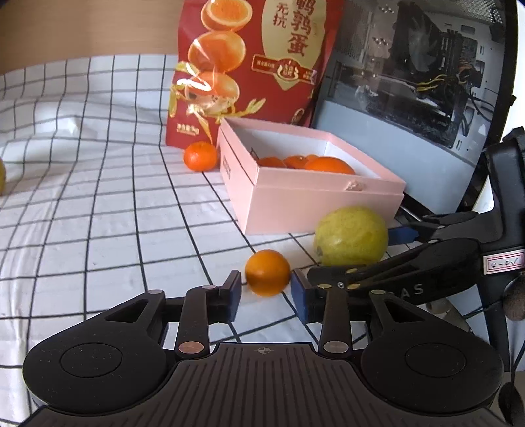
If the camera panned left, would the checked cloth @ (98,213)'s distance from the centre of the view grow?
no
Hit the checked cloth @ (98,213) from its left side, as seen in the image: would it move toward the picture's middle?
yes
